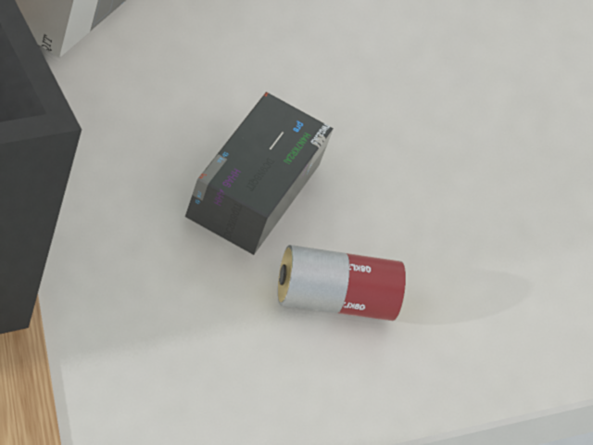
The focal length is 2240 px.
From the image, the width of the box at pixel x=258, y=172 is estimated at 40 millimeters.
In reality, the battery is 25 millimeters wide.
The physical length of the battery comes to roughly 54 millimeters.
The segment joining the battery at pixel x=341, y=283 and the box at pixel x=258, y=172 has a length of 63 millimeters.
The battery sits 941 millimeters from the camera.
